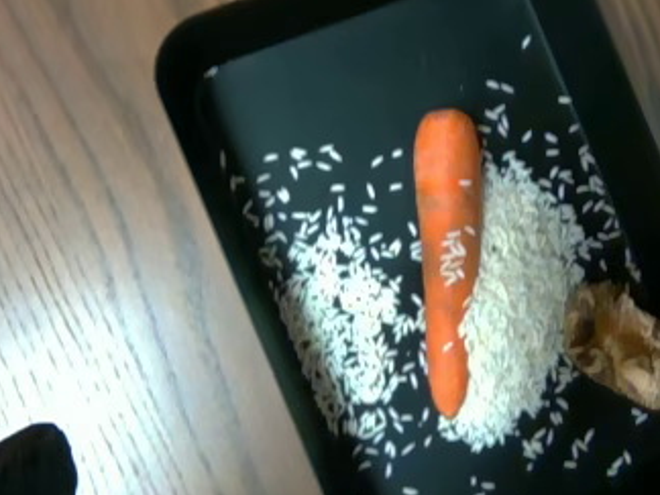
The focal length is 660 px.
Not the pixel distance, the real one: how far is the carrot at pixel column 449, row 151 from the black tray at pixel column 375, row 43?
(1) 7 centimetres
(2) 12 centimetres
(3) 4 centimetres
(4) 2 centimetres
1

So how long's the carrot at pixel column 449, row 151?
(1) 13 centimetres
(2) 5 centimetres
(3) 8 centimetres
1

